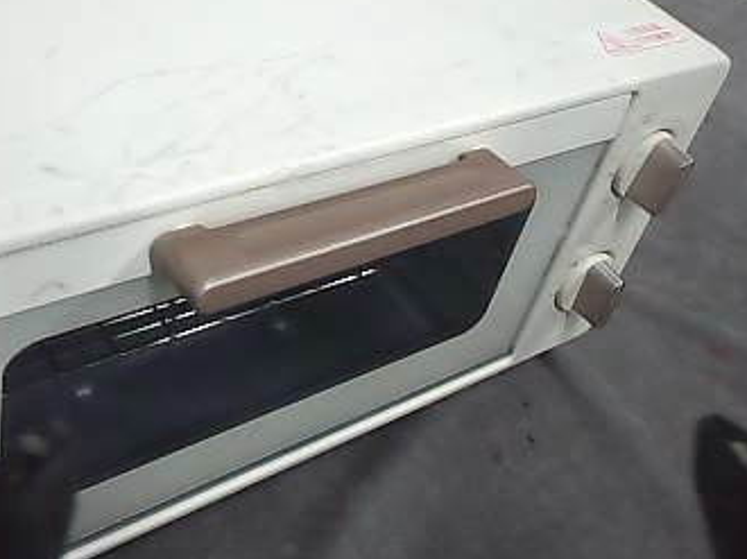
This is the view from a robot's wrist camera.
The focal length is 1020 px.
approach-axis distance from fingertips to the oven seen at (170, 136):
0.188 m.
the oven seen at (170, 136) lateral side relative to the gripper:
Left.
